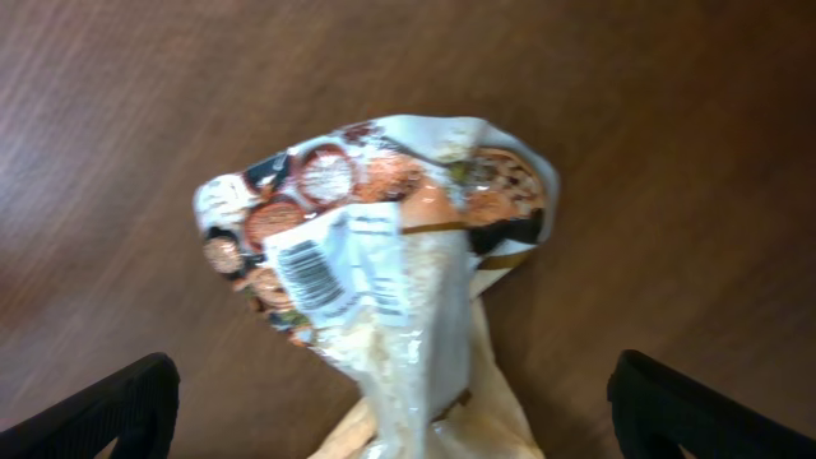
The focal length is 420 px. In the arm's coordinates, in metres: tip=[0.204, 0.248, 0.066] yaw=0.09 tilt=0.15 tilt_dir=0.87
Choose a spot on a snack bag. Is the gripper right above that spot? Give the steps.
Snack bag: at (355, 230)
Where the gripper would land: (393, 293)
Gap right in the picture ≈ -0.011 m
Gap up in the picture ≈ 0.019 m
Picture right, in the arm's axes = (cos(yaw), sin(yaw)) = (cos(0.09), sin(0.09)) = (0.996, 0.090)
Picture up, in the arm's axes = (-sin(yaw), cos(yaw)) = (-0.090, 0.996)
Move = gap right × picture right + gap up × picture up = -0.011 × (0.996, 0.090) + 0.019 × (-0.090, 0.996) = (-0.013, 0.018) m
Target = tip + move = (0.204, 0.248) + (-0.013, 0.018) = (0.191, 0.266) m
Length of the move = √((-0.013)² + 0.018²) = 0.022 m
Lined up (within 0.02 m)? 0.022 ≥ 0.02, so no
